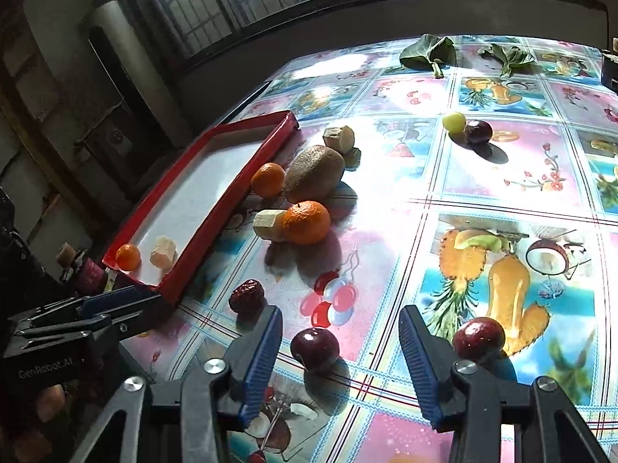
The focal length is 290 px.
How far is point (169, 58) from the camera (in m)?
1.472
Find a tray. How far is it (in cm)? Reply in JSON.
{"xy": [191, 202], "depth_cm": 34.3}
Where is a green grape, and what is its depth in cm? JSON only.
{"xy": [454, 122], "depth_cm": 25.1}
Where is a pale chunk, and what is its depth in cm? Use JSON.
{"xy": [268, 221], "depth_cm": 22.5}
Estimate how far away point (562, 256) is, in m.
0.148
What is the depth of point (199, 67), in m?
1.455
